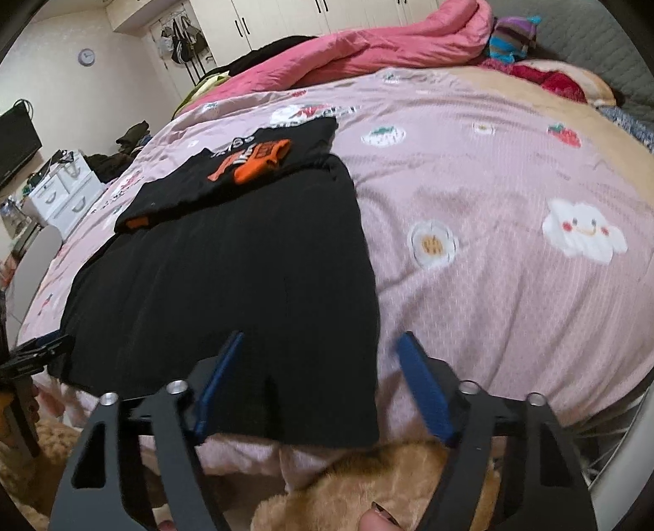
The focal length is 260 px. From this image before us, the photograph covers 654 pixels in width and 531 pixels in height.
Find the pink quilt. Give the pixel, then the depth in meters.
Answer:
(493, 183), 0.178 meters

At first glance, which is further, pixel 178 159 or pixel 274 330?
pixel 178 159

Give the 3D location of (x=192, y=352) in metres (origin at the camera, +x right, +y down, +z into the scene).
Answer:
(-0.086, 0.056, 0.142)

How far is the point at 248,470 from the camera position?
12.3cm

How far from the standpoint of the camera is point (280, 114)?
53.2cm

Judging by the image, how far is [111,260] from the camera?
10.55 inches

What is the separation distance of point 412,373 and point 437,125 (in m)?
0.338

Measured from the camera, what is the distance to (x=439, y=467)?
89mm

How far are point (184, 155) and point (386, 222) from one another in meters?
0.563

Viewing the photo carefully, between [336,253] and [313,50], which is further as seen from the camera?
[313,50]

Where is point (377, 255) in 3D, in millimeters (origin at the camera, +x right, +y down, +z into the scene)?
(31, -7, 157)

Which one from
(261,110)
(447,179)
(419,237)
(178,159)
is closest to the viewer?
(419,237)

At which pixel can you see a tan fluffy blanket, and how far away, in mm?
(346,489), 101 mm

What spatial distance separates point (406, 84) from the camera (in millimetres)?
508

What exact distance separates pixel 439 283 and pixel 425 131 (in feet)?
0.849

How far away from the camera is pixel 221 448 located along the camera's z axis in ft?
0.400

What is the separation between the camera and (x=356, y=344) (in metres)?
0.119

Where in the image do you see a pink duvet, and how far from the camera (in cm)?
(367,50), 77.0 cm

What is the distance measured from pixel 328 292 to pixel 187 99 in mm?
1484

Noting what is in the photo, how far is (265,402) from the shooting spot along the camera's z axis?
4.56 inches
